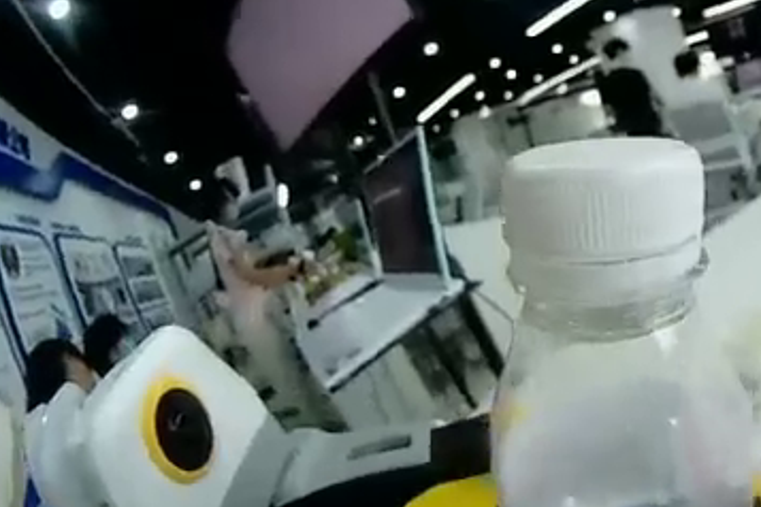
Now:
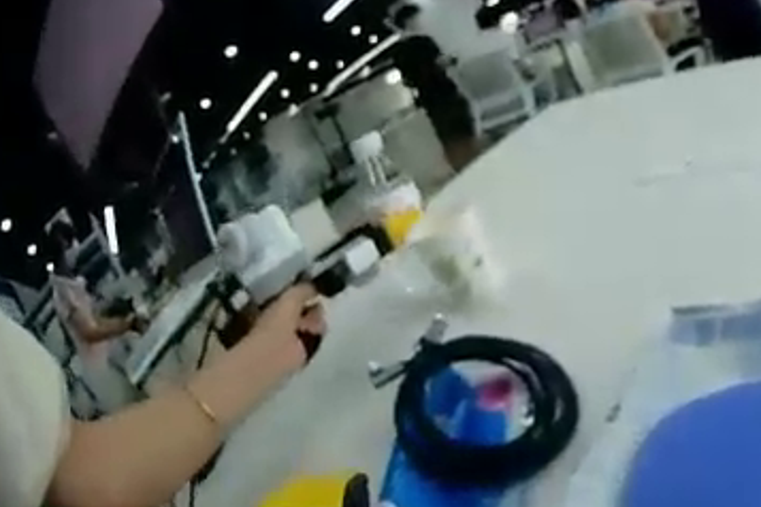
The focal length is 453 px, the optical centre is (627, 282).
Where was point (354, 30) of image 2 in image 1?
[556, 48]
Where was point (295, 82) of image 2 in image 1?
[491, 87]
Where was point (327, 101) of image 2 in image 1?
[521, 109]
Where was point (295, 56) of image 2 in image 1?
[495, 63]
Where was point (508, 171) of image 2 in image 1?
[760, 254]
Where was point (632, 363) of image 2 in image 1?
out of view
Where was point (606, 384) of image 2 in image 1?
out of view
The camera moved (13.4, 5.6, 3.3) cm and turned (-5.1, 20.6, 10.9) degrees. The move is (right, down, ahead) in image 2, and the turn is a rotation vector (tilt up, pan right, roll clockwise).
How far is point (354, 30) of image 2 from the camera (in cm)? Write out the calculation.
Match in image 1: (556, 48)
Lens distortion: too large to triangulate
Depth ~ 406.5 cm
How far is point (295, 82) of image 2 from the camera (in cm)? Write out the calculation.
Match in image 1: (491, 87)
Lens distortion: too large to triangulate
Depth ~ 376.7 cm
